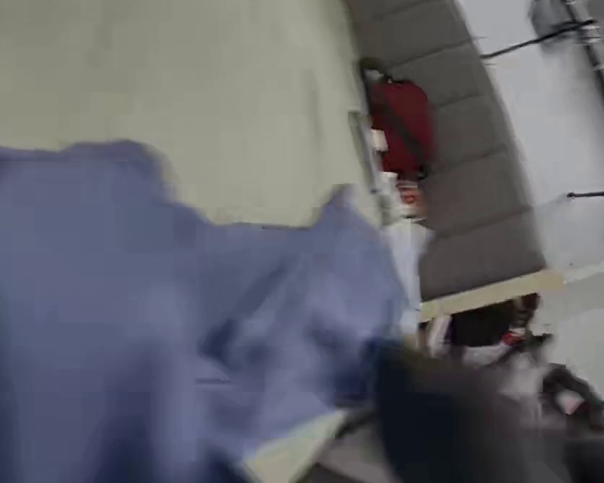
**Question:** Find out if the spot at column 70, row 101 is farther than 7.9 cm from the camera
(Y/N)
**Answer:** Y

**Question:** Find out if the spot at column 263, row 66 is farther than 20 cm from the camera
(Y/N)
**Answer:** Y

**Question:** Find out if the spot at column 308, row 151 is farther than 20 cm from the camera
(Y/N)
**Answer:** Y

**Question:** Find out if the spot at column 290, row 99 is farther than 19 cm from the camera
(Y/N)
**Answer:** Y

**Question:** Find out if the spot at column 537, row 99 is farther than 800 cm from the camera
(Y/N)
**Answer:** N

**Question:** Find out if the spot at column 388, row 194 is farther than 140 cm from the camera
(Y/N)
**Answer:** N

